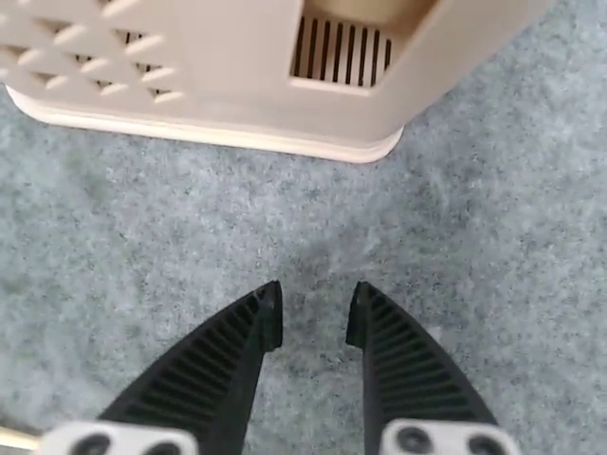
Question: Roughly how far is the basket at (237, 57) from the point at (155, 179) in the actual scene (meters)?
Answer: 0.073

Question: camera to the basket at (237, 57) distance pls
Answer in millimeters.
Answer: 95

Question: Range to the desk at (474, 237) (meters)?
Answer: 0.165

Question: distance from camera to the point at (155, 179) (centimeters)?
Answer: 15.4

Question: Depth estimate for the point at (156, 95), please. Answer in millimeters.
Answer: 124

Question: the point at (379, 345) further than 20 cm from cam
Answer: no

